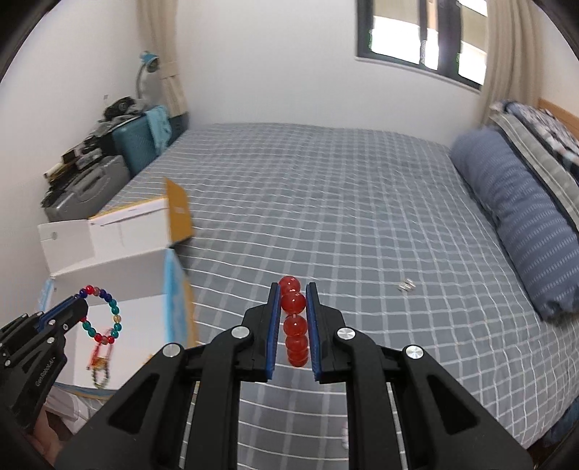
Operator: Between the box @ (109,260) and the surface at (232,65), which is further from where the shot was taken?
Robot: The surface at (232,65).
